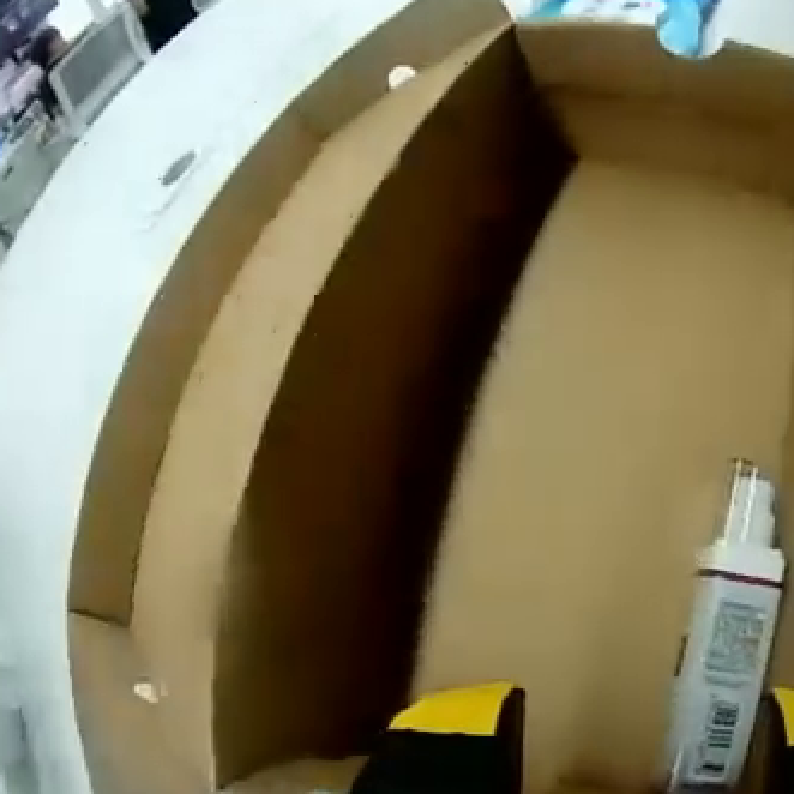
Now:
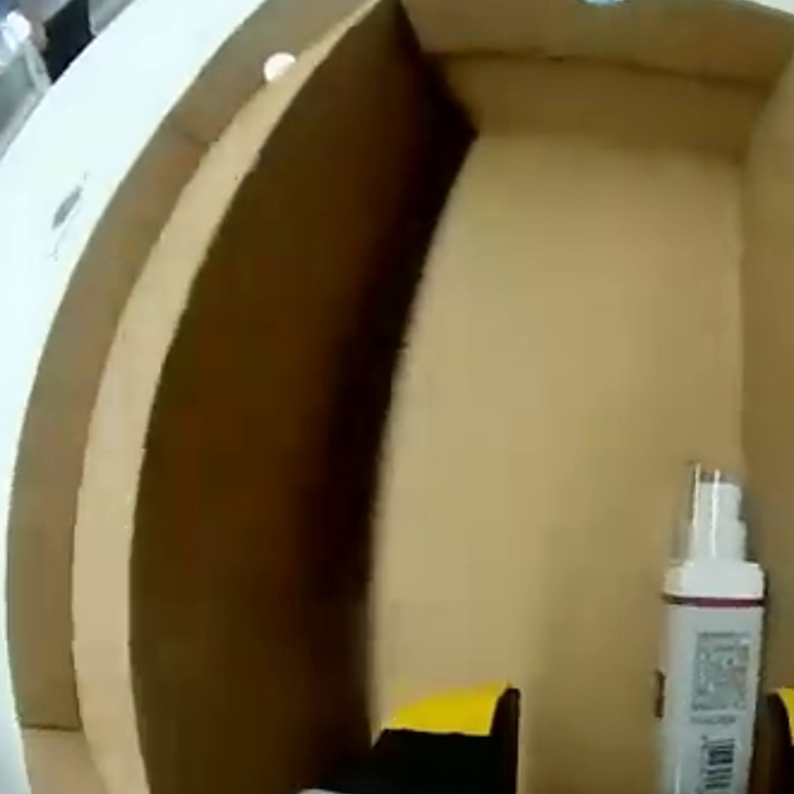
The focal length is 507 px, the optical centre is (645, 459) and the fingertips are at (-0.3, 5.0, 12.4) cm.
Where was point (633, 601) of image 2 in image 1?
[670, 575]
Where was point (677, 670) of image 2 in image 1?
[699, 633]
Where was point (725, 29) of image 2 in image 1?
[793, 89]
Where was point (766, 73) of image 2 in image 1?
out of view
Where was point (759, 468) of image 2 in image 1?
[793, 472]
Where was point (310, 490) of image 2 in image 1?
[397, 464]
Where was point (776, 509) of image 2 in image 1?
out of view
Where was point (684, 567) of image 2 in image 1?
[717, 545]
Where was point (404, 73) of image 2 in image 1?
[514, 100]
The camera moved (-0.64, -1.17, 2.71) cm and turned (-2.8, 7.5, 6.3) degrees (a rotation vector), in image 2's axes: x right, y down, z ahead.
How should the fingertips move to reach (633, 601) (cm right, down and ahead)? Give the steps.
In image 1: (670, 575)
Lens distortion: small
Corrected for the turn = (670, 575) rotated by (2.8, -7.5, -6.3) degrees = (615, 549)
Disparity in y = 549 − 601 = -52 px
Pixels from centre = 549 − 459 = 90 px
Depth = (focal length × move down − pixels from centre × move ahead) ÷ disparity = (507 × (-1.17) − 90 × 2.71) ÷ (-52) = (-593.19 − 243.9) ÷ (-52) = -837.09 ÷ (-52) = 16.1 cm
Right of the camera = (x − centre x) × depth ÷ focal length = (633 − 645) × 16.1 ÷ 507 = -0.4 cm
Down from the camera = (y − centre y) × depth ÷ focal length = (601 − 459) × 16.1 ÷ 507 = 4.5 cm
From the fingertips = (right, down, depth) − fingertips = (-0.4, 4.5, 16.1) − (-0.3, 5.0, 12.4) = (-0.1, -0.5, 3.7) cm
Between the fingers? no
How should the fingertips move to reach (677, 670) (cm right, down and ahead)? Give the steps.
In image 1: (699, 633)
Lens distortion: small
Corrected for the turn = (699, 633) rotated by (2.8, -7.5, -6.3) degrees = (649, 601)
Disparity in y = 601 − 670 = -69 px
Pixels from centre = 601 − 459 = 142 px
Depth = (focal length × move down − pixels from centre × move ahead) ÷ disparity = (507 × (-1.17) − 142 × 2.71) ÷ (-69) = (-593.19 − 384.82) ÷ (-69) = -978.01 ÷ (-69) = 14.2 cm
Right of the camera ≈ 1.0 cm
Down from the camera ≈ 6.3 cm
From the fingertips = (right, down, depth) − fingertips = (1.0, 6.3, 14.2) − (-0.3, 5.0, 12.4) = (1.3, 1.3, 1.8) cm
Between the fingers? no
